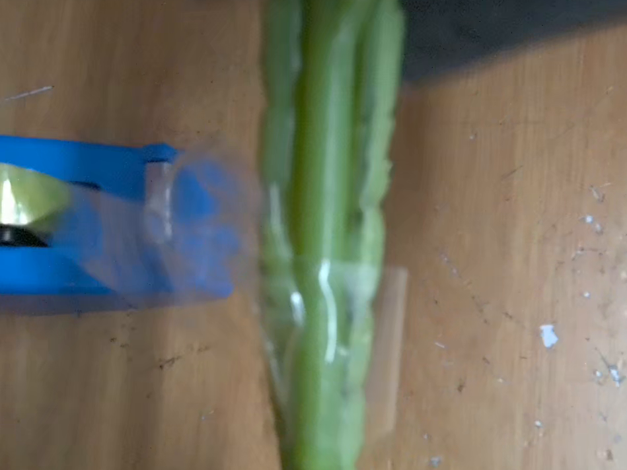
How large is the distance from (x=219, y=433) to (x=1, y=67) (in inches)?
7.50

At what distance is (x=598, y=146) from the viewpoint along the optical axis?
16.7 centimetres

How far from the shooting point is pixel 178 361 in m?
0.175

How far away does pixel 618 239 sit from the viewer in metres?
0.159

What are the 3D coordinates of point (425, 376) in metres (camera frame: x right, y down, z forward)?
(0.041, 0.049, 0.159)

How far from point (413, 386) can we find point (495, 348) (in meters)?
0.032

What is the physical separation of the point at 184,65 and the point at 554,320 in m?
0.177

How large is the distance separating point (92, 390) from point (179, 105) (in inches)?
4.71

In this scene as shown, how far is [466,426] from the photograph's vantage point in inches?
6.03

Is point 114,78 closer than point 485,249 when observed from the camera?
No

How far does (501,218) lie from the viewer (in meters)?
0.167

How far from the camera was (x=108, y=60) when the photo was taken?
0.686ft

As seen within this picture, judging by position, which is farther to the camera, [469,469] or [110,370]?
[110,370]

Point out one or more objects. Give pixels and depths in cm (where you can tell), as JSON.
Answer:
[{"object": "green stems", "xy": [325, 376]}, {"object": "blue dispenser", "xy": [41, 265], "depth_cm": 14.3}]

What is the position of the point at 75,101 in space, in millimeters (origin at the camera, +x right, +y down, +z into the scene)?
(-107, -55, 207)

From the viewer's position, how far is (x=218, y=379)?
0.561 ft

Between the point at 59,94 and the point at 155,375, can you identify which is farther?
the point at 59,94

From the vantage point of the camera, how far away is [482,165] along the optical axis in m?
0.172
